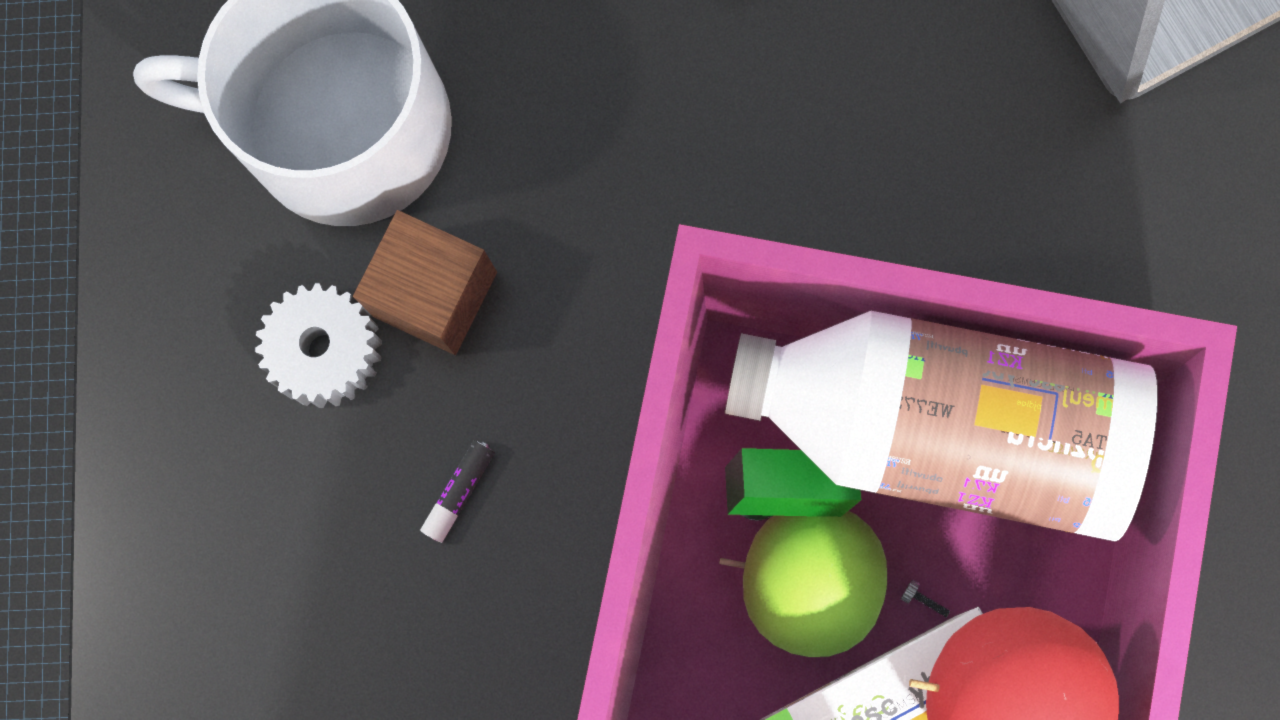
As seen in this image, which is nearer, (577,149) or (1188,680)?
(1188,680)

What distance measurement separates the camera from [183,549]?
2.541 feet

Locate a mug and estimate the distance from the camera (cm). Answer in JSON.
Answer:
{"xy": [317, 102], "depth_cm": 80.3}

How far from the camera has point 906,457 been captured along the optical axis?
2.102 ft

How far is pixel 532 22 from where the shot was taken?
808mm

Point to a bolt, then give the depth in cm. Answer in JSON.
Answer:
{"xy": [922, 598], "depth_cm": 74.3}

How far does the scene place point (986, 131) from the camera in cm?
78.6

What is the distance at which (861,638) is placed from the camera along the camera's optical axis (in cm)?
71.2

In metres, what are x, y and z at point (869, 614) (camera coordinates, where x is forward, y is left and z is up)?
(0.703, -0.088, -0.098)

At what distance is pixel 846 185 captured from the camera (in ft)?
2.578

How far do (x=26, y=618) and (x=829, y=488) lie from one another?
118.6 centimetres

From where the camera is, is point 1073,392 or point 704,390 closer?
point 1073,392

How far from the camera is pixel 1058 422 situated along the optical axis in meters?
0.633

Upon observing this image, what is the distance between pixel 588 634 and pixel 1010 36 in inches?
12.35

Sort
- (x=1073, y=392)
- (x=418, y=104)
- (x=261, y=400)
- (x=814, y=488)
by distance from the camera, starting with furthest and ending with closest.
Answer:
(x=261, y=400) → (x=418, y=104) → (x=814, y=488) → (x=1073, y=392)

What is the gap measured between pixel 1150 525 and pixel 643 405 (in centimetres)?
19.6

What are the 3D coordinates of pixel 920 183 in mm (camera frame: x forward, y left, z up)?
(784, -120, 75)

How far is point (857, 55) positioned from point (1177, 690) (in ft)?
1.024

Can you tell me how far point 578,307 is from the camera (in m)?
0.783
